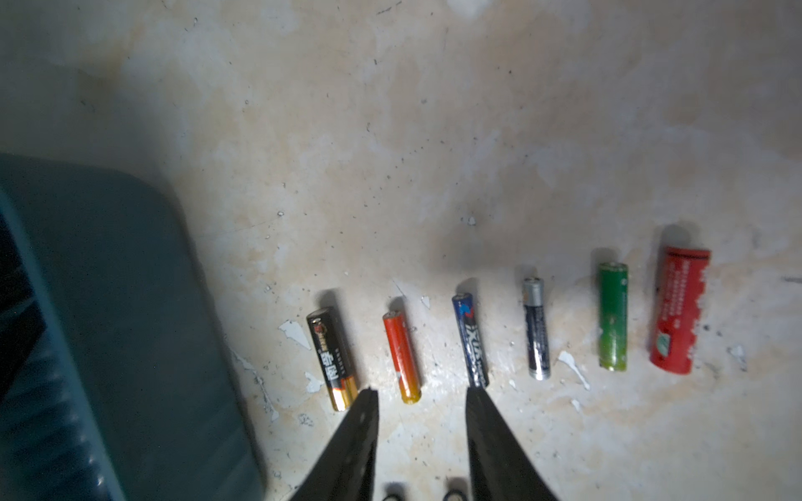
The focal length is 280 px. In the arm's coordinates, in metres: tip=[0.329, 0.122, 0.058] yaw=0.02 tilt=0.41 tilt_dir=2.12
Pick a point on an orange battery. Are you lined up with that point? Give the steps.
Orange battery: pixel (394, 317)
Where the gripper would land: (439, 342)
Gap right in the picture ~ -0.022 m
Gap up in the picture ~ 0.013 m
Picture right, in the arm's axes = (cos(yaw), sin(yaw)) = (cos(0.02), sin(0.02)) = (1.000, 0.020)
Picture up, in the arm's axes = (-sin(yaw), cos(yaw)) = (-0.020, 1.000)
Move = gap right * picture right + gap up * picture up = -0.022 * (1.000, 0.020) + 0.013 * (-0.020, 1.000) = (-0.022, 0.013) m
Goal = tip + move = (0.329, 0.122) + (-0.022, 0.013) = (0.307, 0.135) m
Length of the move = sqrt((-0.022)**2 + 0.013**2) = 0.026 m
Lined up (within 0.02 m)? 0.026 >= 0.02, so no
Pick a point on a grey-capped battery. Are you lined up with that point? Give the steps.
Grey-capped battery: pixel (533, 284)
Where the gripper would land: (439, 342)
Gap right in the picture ~ 0.041 m
Gap up in the picture ~ 0.032 m
Picture right, in the arm's axes = (cos(yaw), sin(yaw)) = (cos(0.02), sin(0.02)) = (1.000, 0.020)
Picture up, in the arm's axes = (-sin(yaw), cos(yaw)) = (-0.020, 1.000)
Move = gap right * picture right + gap up * picture up = 0.041 * (1.000, 0.020) + 0.032 * (-0.020, 1.000) = (0.040, 0.033) m
Goal = tip + move = (0.329, 0.122) + (0.040, 0.033) = (0.369, 0.155) m
Length of the move = sqrt(0.040**2 + 0.033**2) = 0.052 m
Lined up (within 0.02 m)? 0.052 >= 0.02, so no
